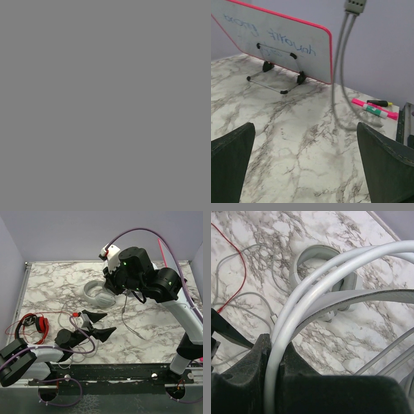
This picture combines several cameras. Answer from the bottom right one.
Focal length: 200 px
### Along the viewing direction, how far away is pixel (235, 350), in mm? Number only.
502

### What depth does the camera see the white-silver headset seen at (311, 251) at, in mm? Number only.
546

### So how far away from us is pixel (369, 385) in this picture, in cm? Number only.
3.4

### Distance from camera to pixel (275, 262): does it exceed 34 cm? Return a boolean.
True

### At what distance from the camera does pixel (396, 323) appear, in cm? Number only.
61.5

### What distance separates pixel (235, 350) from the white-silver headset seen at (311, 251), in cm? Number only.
34.2

